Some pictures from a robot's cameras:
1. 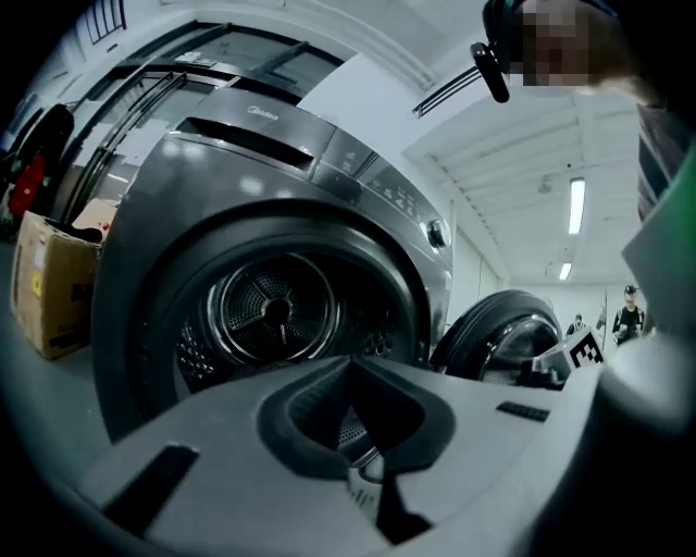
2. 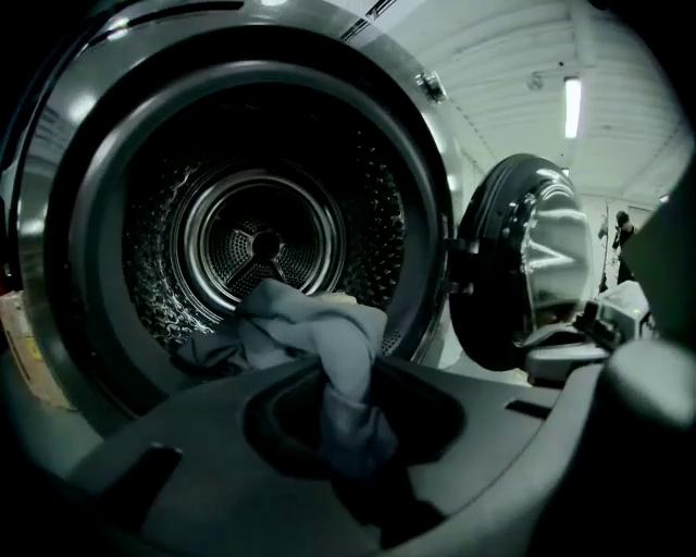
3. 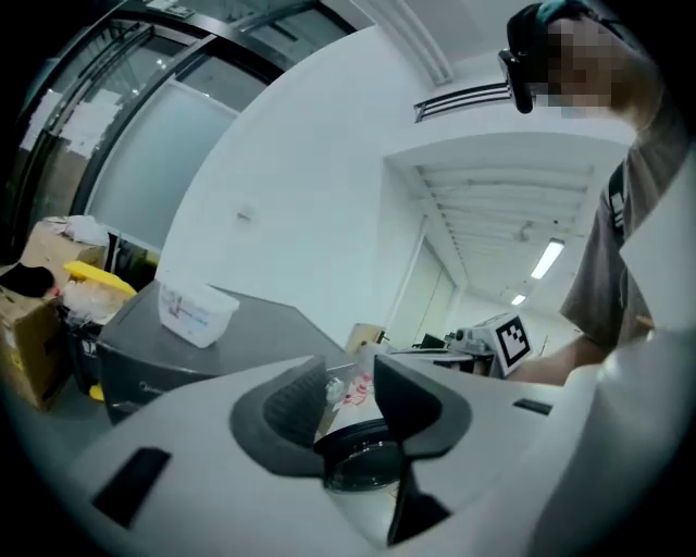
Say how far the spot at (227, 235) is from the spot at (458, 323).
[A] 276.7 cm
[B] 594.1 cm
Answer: B
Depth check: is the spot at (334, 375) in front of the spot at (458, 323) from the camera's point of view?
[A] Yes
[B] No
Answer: A
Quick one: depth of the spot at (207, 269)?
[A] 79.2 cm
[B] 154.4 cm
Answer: A
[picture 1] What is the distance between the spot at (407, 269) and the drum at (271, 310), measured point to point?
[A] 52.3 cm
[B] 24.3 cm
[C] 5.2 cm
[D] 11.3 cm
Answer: A
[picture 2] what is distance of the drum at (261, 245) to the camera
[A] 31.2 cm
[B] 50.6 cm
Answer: B
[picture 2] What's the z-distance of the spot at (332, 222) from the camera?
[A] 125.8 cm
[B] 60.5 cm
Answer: B
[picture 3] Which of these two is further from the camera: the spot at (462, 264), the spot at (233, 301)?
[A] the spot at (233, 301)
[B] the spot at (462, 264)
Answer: B
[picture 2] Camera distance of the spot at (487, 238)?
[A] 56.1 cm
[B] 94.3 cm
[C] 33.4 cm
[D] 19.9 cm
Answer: D
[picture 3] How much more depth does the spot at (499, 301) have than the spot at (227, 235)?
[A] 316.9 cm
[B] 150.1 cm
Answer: A
